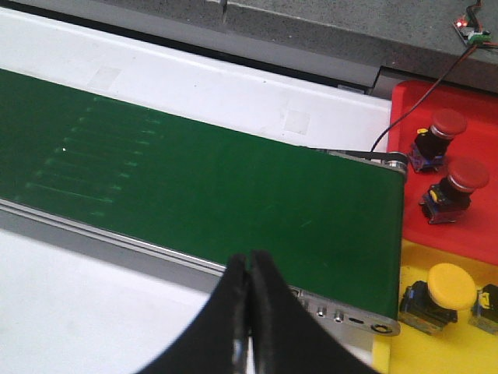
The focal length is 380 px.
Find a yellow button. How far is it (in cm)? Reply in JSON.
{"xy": [452, 287], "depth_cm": 30.3}
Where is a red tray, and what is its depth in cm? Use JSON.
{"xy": [471, 238], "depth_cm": 41.7}
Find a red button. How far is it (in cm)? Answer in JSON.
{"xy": [469, 175], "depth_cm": 37.0}
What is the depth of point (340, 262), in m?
0.320
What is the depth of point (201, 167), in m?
0.369
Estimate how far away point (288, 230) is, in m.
0.335
